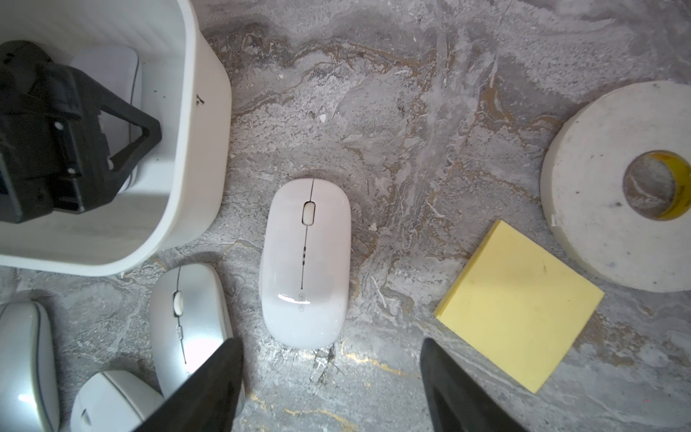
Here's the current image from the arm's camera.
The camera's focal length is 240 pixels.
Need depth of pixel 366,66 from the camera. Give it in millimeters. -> about 185 millimetres
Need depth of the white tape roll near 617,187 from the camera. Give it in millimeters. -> about 155 millimetres
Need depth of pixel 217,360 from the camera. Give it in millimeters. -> about 79 millimetres
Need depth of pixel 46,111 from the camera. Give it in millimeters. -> about 117 millimetres
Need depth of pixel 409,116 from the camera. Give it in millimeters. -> about 180 millimetres
